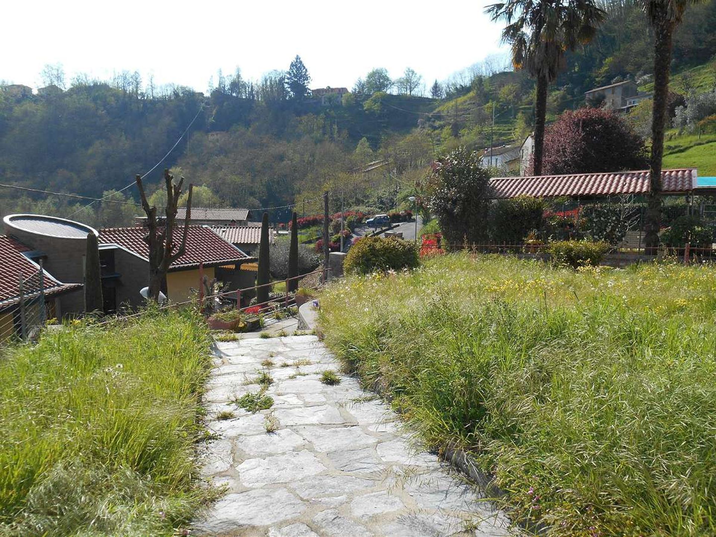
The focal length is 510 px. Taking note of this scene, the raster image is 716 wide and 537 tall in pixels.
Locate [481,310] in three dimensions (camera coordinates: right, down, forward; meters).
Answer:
(1.29, 0.44, 5.37)

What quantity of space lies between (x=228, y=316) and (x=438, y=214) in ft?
39.6

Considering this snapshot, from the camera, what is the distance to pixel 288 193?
72.0m

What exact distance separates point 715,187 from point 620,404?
22.5m

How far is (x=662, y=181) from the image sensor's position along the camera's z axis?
19188 mm

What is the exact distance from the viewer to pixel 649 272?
1027 cm

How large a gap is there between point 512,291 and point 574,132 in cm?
2611

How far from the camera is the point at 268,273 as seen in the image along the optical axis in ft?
85.4

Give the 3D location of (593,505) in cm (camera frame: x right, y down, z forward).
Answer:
(119, 120, 260)

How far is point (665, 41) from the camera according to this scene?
51.6 ft

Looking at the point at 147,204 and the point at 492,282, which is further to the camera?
the point at 147,204

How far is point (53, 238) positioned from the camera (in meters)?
23.7

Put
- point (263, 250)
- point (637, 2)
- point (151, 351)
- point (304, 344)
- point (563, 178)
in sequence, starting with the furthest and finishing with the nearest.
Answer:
point (263, 250)
point (563, 178)
point (637, 2)
point (304, 344)
point (151, 351)

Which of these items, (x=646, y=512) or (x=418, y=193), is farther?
(x=418, y=193)

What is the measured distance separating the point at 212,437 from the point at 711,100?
186ft

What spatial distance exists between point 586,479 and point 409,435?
1.62m

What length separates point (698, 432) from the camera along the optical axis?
276 cm

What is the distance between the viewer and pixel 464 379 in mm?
3908

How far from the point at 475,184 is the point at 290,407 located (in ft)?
54.9

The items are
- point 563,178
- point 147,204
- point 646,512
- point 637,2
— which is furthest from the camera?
point 563,178

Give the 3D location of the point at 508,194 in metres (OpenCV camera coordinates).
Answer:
(6.06, -2.98, 20.61)

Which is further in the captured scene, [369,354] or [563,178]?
[563,178]

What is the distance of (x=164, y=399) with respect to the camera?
395 cm
